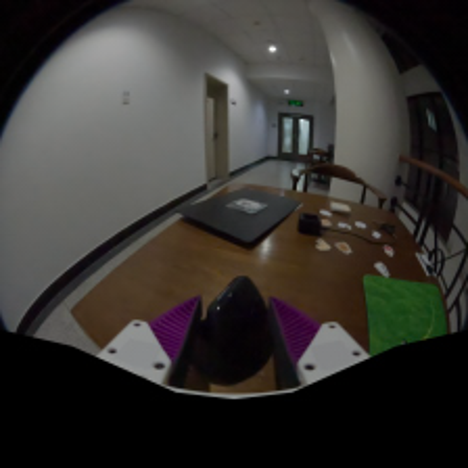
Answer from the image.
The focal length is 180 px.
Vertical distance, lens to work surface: 19.3 centimetres
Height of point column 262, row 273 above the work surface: 0.0 centimetres
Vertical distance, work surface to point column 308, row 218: 2.8 centimetres
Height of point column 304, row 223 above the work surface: 2.1 centimetres
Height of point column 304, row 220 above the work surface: 2.8 centimetres
